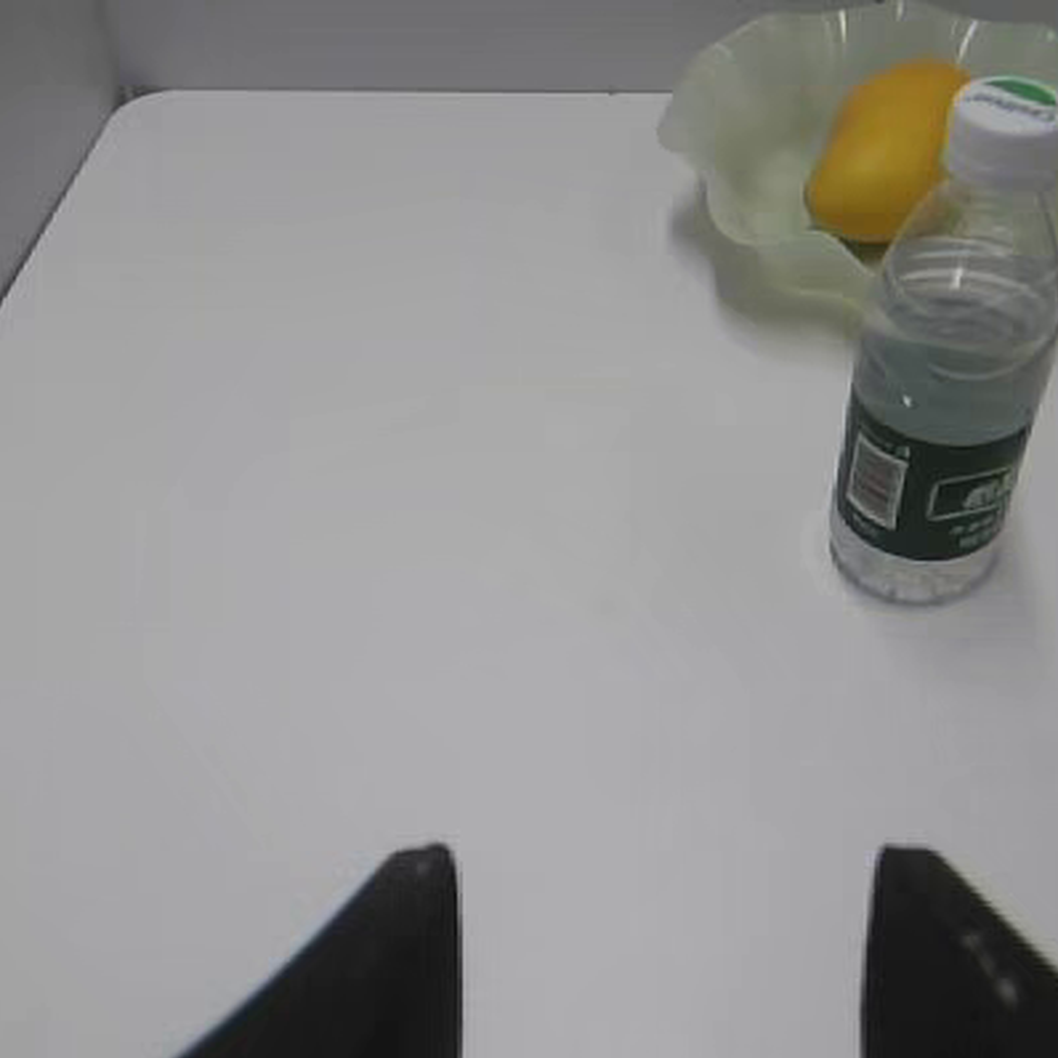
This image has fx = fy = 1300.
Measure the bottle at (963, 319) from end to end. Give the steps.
True span ~ 17.1 cm
Opposite edges: (890, 599), (1026, 80)
Span in the image = sqrt((1026 - 890)**2 + (599 - 80)**2) = 537 px
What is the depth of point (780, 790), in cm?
40.4
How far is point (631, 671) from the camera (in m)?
0.436
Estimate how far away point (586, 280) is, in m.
0.581
